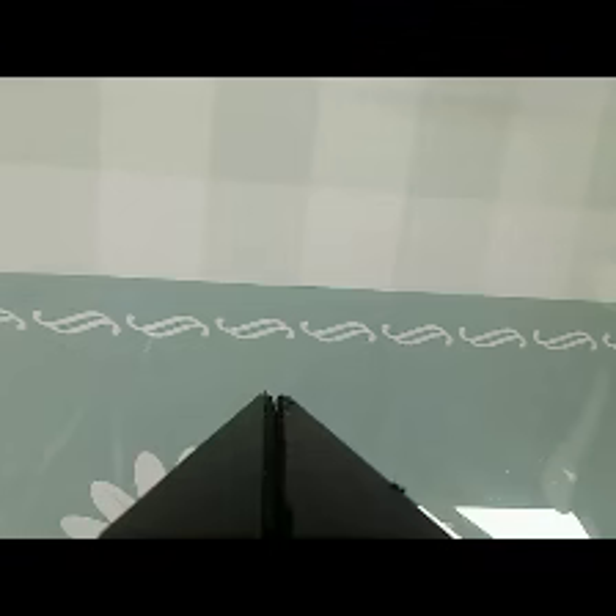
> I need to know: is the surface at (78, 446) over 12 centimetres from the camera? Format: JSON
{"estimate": true}
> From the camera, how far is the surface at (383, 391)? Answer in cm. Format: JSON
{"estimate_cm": 29.4}
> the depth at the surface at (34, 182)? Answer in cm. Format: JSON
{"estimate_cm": 24.5}
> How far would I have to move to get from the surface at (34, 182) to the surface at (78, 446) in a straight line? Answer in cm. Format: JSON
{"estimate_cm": 10.9}
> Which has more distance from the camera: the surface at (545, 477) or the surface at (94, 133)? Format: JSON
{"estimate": "surface at (545, 477)"}
